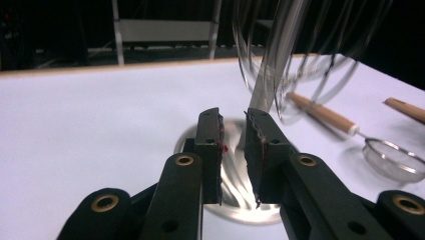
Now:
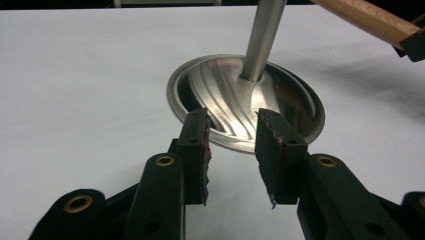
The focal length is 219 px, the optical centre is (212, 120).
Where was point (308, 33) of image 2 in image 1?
[296, 89]
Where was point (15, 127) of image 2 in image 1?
[43, 203]
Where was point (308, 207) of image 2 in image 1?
on the gripper
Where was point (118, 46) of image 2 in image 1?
[129, 111]
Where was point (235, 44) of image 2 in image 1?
[231, 105]
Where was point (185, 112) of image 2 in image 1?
hidden
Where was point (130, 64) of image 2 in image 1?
[140, 131]
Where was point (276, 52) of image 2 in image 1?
hidden
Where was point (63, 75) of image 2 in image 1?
[82, 145]
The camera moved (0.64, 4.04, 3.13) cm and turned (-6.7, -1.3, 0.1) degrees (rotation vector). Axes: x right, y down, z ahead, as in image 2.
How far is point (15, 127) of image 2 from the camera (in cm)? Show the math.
Same point in image 1: (43, 203)
Lens distortion: small
With the camera's turn undone = (43, 203) rotated by (6.7, 1.3, -0.1) degrees = (57, 174)
Parallax in y = 174 - 127 = 47 px
Pixels from centre = 174 - 120 = 54 px
Depth = (focal length * move down - pixels from centre * move ahead) / parallax = (219 * 4.04 - 54 * 3.13) / 47 = (884.76 - 169.02) / 47 = 715.74 / 47 = 15.2 cm
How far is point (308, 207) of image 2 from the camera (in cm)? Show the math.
Same point in image 1: it moves with the camera, so can't triangulate
Estimated depth: about 6.5 cm
